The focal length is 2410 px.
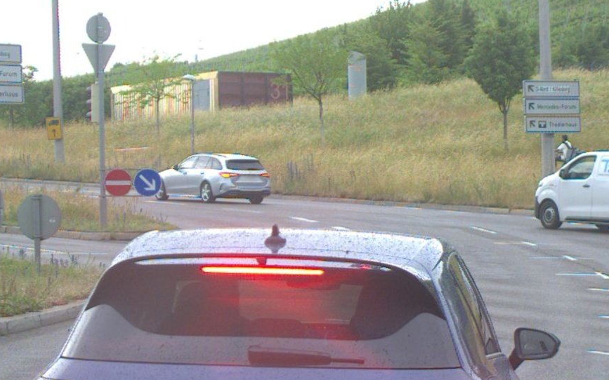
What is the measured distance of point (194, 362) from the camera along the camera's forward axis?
7.57 metres

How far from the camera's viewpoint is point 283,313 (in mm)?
7608

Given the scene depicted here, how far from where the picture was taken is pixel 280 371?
24.7 ft

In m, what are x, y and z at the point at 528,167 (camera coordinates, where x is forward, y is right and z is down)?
(74.73, 6.96, -0.68)

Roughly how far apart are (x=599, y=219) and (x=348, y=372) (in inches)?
1891

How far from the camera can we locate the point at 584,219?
5540 centimetres

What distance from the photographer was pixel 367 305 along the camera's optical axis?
7608 millimetres

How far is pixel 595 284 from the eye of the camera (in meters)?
35.1

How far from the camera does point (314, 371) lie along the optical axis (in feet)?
24.7

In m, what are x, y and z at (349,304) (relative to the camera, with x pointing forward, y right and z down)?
(7.55, 0.14, 0.36)

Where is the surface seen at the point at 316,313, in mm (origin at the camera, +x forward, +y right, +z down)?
(7570, 38, 386)

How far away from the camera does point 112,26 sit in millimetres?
50717

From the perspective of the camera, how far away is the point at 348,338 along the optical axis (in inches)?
296
